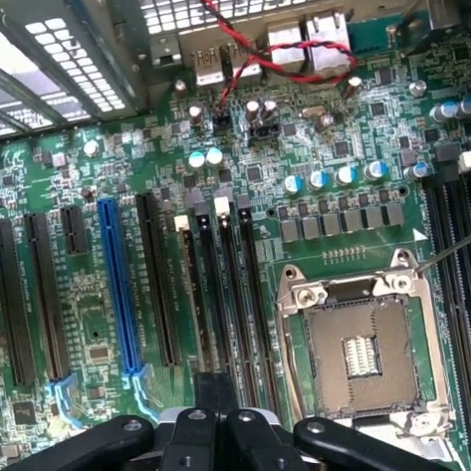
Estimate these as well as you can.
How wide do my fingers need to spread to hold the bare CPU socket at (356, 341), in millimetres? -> 49
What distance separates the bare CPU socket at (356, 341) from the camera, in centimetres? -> 19.9
